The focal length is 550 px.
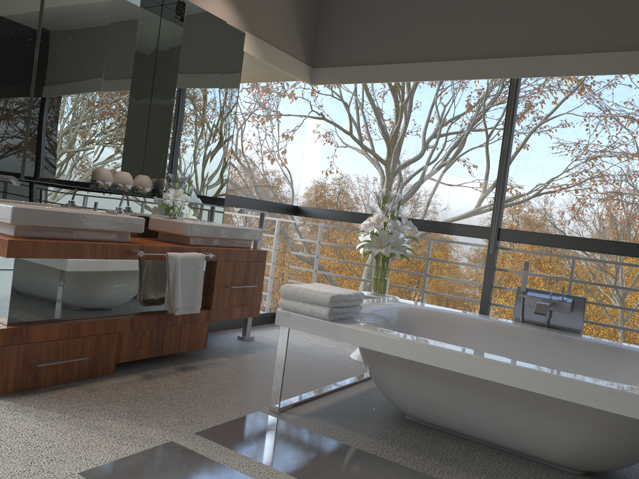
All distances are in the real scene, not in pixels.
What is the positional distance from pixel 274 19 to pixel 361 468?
3555 mm

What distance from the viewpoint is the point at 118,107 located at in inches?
142

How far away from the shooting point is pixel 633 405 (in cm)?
191

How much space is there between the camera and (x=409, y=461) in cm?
234

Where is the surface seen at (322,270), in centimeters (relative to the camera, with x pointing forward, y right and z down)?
(1810, 11, 119)

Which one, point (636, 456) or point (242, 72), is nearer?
point (636, 456)

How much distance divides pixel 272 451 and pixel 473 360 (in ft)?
2.94

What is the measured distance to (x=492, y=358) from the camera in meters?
2.21

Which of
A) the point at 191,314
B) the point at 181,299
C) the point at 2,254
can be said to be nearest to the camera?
the point at 2,254

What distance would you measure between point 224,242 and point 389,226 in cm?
115

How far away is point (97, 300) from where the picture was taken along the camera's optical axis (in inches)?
115

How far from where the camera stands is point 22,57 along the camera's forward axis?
112 inches

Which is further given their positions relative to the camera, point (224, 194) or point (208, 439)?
point (224, 194)

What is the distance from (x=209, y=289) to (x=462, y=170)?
3613mm

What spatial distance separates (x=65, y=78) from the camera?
3041 millimetres

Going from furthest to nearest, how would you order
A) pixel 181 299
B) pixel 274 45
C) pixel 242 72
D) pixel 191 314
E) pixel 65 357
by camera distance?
pixel 242 72 → pixel 274 45 → pixel 191 314 → pixel 181 299 → pixel 65 357

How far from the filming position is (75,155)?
3.14m

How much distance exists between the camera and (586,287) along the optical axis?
104 feet

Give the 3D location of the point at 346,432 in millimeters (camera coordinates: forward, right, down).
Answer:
(2578, 126, 926)

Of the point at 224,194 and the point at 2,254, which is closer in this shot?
the point at 2,254

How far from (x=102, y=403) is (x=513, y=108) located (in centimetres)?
332

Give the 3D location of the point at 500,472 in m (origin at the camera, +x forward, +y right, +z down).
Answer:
(2.35, 0.77, 1.01)

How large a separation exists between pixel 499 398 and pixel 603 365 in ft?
3.05
